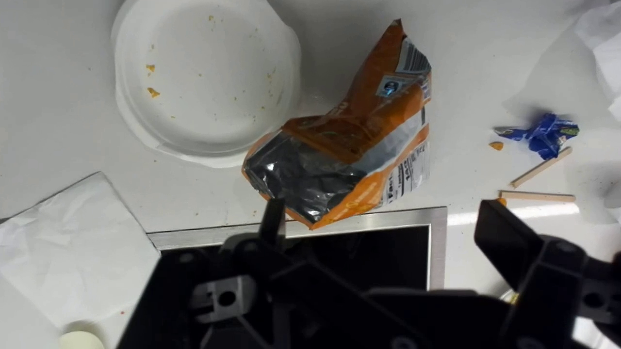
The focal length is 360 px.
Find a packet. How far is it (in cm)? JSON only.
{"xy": [341, 161], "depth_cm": 17.6}
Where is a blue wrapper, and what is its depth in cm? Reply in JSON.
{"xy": [548, 134], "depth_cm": 31.8}
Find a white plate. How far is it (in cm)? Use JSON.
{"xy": [219, 45], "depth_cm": 28.1}
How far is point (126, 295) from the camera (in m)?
0.335
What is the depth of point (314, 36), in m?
0.286
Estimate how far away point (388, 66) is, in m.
0.263
